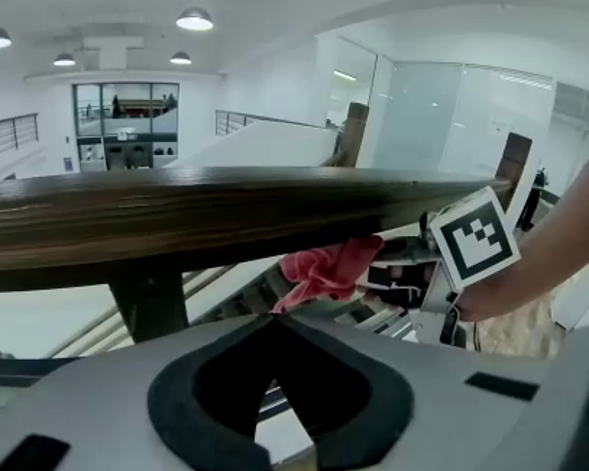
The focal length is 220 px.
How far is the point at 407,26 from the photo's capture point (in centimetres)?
264.6

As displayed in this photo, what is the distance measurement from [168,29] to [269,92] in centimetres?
377.8

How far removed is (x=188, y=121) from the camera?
6232 millimetres

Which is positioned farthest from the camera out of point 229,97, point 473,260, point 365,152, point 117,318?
point 229,97

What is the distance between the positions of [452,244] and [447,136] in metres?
3.80

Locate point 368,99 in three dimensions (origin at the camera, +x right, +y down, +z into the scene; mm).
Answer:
(1386, -2426, 3467)

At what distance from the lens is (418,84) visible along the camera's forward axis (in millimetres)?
2976

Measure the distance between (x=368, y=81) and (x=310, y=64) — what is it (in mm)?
1347

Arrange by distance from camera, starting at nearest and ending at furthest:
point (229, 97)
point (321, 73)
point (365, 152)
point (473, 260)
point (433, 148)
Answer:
1. point (473, 260)
2. point (321, 73)
3. point (433, 148)
4. point (365, 152)
5. point (229, 97)

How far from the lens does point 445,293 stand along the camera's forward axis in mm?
191

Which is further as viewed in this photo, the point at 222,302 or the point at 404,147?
the point at 404,147

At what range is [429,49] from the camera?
257.8 cm

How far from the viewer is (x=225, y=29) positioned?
13.497ft

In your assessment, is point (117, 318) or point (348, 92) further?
point (348, 92)

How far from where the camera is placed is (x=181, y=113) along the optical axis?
19.716ft

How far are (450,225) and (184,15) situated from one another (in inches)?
149.75

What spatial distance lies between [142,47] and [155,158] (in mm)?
3666

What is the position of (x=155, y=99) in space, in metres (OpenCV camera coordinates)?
(-4.479, -4.365, 5.488)

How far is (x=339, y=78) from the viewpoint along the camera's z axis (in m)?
3.09

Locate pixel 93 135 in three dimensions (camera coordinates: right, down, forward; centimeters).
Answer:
(-652.4, -312.1, 501.3)

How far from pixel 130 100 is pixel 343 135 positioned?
724.6 centimetres

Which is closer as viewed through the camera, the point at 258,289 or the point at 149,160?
the point at 258,289

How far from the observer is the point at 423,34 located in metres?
2.51
